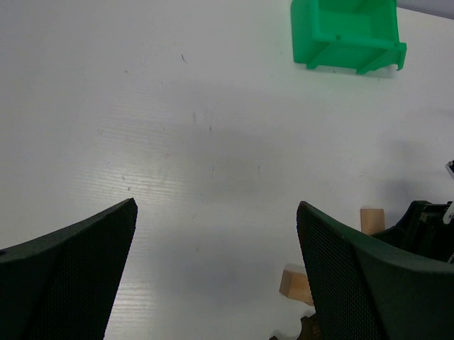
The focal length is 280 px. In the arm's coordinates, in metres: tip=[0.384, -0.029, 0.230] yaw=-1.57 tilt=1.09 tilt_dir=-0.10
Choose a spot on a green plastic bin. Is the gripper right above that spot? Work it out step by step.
Green plastic bin: at (350, 45)
Where the gripper would land: (188, 217)
Offset right in the image ≈ 0.203 m
Offset up in the image ≈ 0.233 m
Image right, in the arm's axes = (cos(yaw), sin(yaw)) = (cos(-1.57), sin(-1.57)) = (0.001, -1.000)
Image up, in the arm's axes = (-sin(yaw), cos(yaw)) = (1.000, 0.001)
Move = offset right × image right + offset up × image up = 0.203 × (0.001, -1.000) + 0.233 × (1.000, 0.001) = (0.233, -0.203) m
New position = tip + move = (0.384, -0.029) + (0.233, -0.203) = (0.617, -0.232) m
Length of the move = √(0.233² + (-0.203)²) = 0.309 m
Lined up (within 0.02 m)? 0.309 ≥ 0.02, so no
